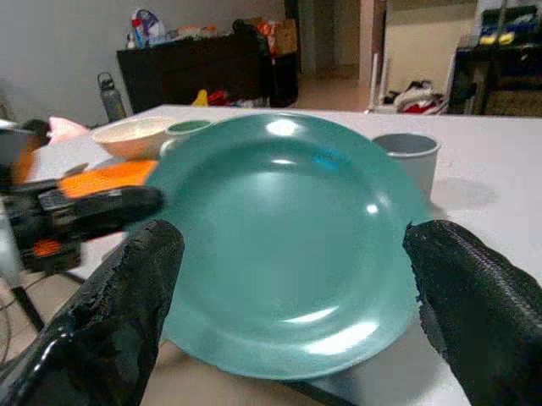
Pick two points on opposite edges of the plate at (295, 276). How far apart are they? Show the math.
Actual span ~ 20.5 cm
Edges: (277, 110), (307, 378)
Span in the image = sqrt((307 - 277)**2 + (378 - 110)**2) = 270 px
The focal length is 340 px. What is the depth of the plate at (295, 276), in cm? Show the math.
Distance = focal length * actual span / span in the image = 340 * 20.5 / 270 = 25.8 cm
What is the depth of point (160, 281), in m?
0.082
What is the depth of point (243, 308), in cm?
23.6
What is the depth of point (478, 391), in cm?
7.2
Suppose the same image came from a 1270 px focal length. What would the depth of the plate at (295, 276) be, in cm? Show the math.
Distance = focal length * actual span / span in the image = 1270 * 20.5 / 270 = 96.4 cm
